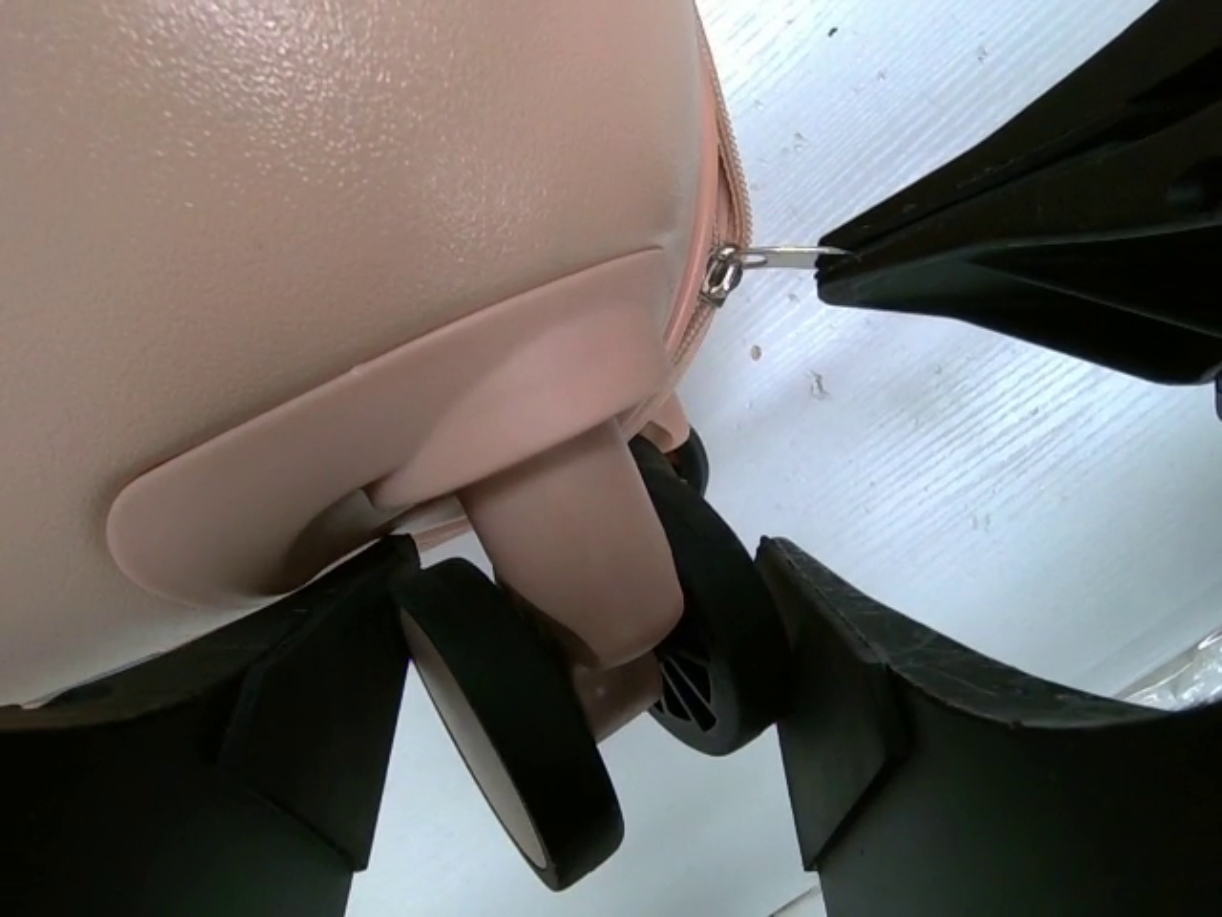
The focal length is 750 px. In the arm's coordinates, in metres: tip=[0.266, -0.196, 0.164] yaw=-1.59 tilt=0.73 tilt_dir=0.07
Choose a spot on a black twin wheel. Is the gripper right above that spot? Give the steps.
Black twin wheel: at (518, 734)
Where the gripper would land: (587, 550)
Offset right in the picture ≈ -0.002 m
Offset up in the picture ≈ -0.010 m
Picture right, in the arm's axes = (cos(yaw), sin(yaw)) = (cos(-1.59), sin(-1.59)) = (-0.019, -1.000)
Picture up, in the arm's axes = (-sin(yaw), cos(yaw)) = (1.000, -0.019)
Move = offset right × picture right + offset up × picture up = -0.002 × (-0.019, -1.000) + (-0.010) × (1.000, -0.019) = (-0.010, 0.002) m
Goal = tip + move = (0.266, -0.196) + (-0.010, 0.002) = (0.256, -0.194) m
Distance to move = √((-0.010)² + 0.002²) = 0.010 m
Lined up (within 0.02 m)? 0.010 < 0.02, so yes
